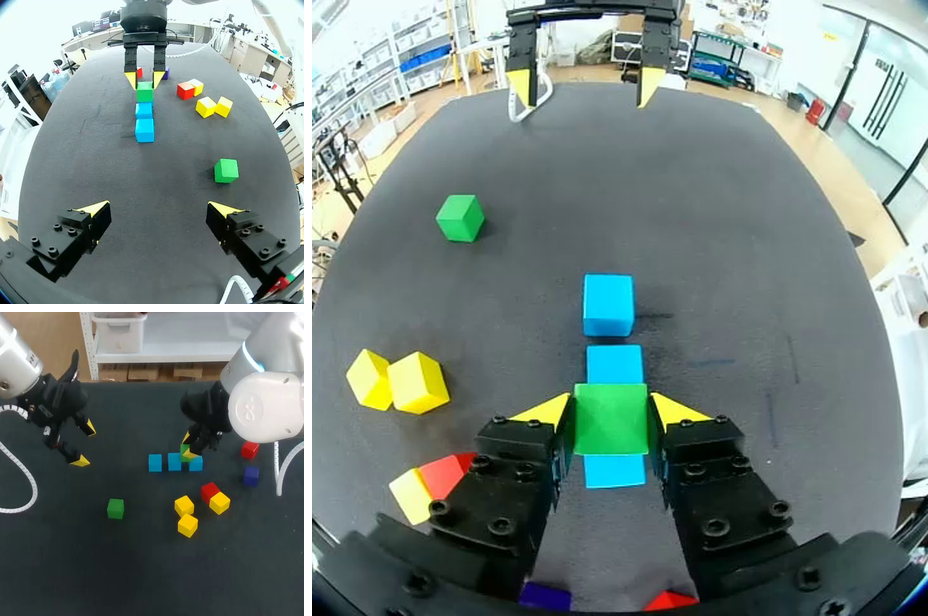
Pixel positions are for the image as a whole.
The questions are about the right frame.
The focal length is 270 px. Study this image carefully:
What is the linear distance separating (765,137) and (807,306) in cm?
34.5

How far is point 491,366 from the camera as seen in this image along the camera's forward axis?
163mm

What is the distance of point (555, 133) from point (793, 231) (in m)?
0.31

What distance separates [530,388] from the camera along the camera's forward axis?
159 mm

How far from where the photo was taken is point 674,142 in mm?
298

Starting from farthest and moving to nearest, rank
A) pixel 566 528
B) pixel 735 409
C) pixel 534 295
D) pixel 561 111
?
pixel 561 111
pixel 534 295
pixel 735 409
pixel 566 528

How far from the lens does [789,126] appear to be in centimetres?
216.6

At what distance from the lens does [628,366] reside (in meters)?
0.14

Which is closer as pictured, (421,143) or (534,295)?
(534,295)

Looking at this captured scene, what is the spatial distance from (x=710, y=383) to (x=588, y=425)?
0.09 metres

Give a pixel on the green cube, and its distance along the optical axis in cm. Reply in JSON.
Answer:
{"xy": [612, 423], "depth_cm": 10.8}

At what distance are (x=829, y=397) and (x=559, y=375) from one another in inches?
8.20

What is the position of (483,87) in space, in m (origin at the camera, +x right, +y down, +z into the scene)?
(-1.638, -2.613, 2.095)

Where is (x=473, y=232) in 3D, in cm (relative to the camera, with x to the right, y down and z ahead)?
(-12.7, -6.4, 20.4)

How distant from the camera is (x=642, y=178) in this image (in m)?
0.25

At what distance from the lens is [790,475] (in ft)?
0.45

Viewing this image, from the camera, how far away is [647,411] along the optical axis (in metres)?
0.11

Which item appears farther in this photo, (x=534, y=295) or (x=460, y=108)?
(x=460, y=108)
